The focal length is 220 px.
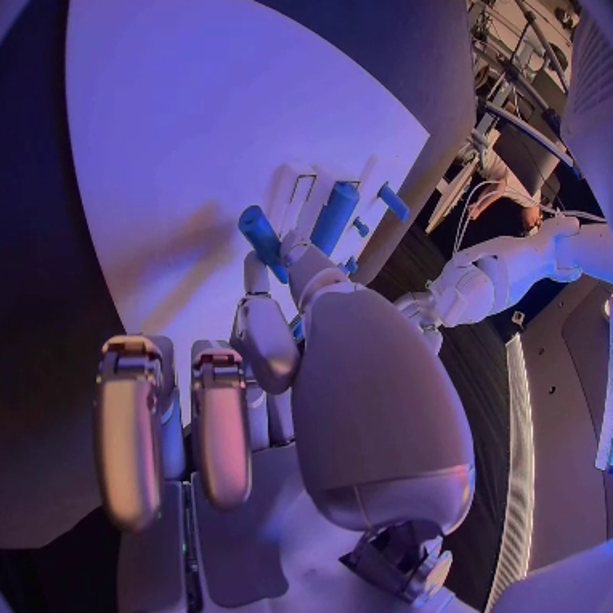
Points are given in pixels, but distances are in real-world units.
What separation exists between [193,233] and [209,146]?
0.041 metres

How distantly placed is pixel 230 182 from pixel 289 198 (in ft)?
0.134

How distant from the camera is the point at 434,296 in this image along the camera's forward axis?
35.8 cm

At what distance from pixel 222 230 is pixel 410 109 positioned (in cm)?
22.0

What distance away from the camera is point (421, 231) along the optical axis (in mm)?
1923

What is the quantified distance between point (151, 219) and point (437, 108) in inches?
13.73

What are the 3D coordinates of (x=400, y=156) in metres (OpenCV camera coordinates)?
(0.122, -0.156, 0.241)

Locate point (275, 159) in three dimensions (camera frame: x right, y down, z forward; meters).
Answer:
(-0.018, -0.071, 0.119)

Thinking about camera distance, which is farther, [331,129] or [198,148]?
[331,129]

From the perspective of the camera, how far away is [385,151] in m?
0.206

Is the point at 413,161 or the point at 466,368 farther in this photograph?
the point at 466,368

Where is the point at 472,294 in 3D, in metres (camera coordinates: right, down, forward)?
(0.281, -0.019, 0.304)

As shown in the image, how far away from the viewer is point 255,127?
0.096 metres

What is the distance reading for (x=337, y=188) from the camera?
0.488 ft

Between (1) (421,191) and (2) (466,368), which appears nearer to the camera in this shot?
(1) (421,191)

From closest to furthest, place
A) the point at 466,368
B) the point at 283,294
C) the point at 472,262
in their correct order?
the point at 283,294 → the point at 472,262 → the point at 466,368

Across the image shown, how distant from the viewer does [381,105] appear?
14.9 centimetres

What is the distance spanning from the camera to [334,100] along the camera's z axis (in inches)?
4.60

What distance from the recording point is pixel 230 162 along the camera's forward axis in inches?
3.90

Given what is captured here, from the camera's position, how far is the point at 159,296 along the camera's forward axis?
115mm

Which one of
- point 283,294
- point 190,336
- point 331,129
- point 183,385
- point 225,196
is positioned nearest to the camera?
point 225,196

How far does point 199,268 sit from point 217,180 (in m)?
0.050

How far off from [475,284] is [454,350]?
1521 mm
